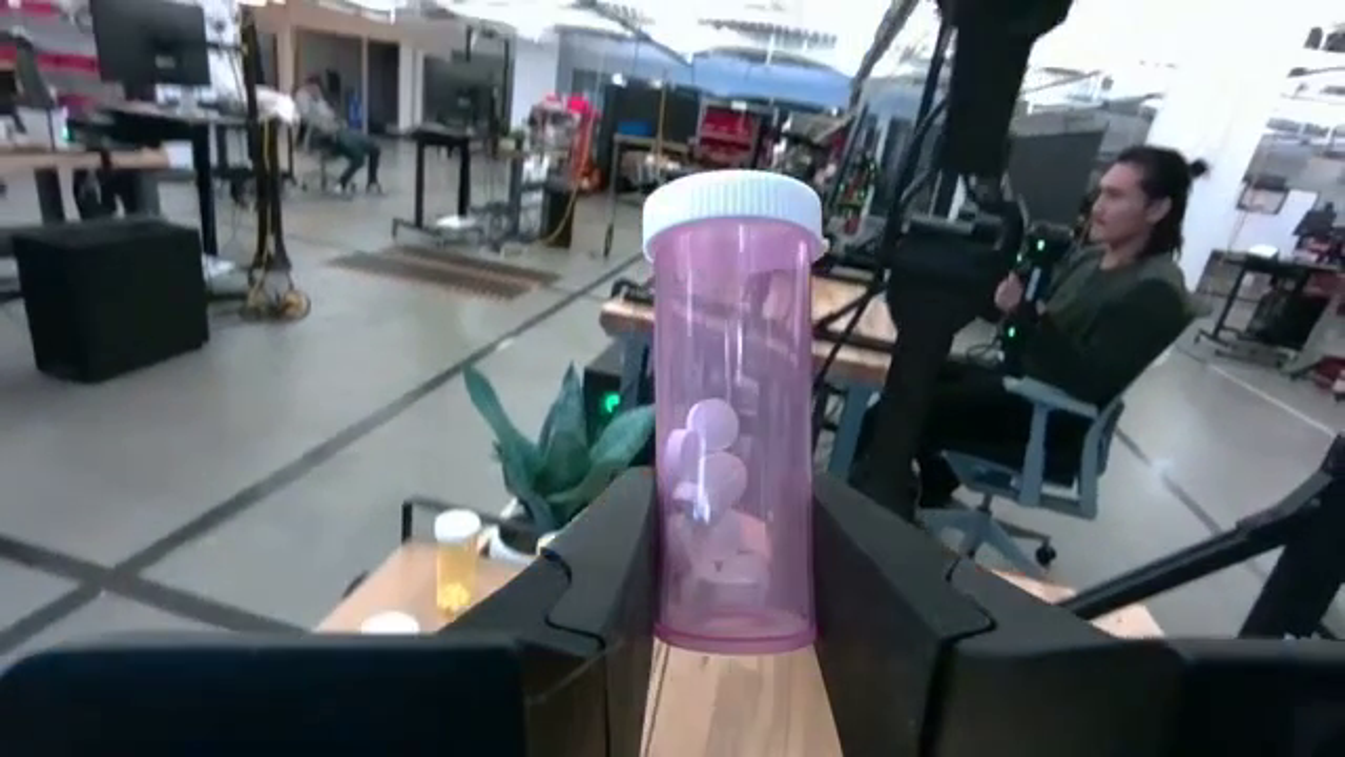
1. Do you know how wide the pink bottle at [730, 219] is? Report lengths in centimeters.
~2.2 centimeters
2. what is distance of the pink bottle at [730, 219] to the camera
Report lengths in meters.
~0.096 meters
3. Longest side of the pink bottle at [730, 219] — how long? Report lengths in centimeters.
~6.6 centimeters
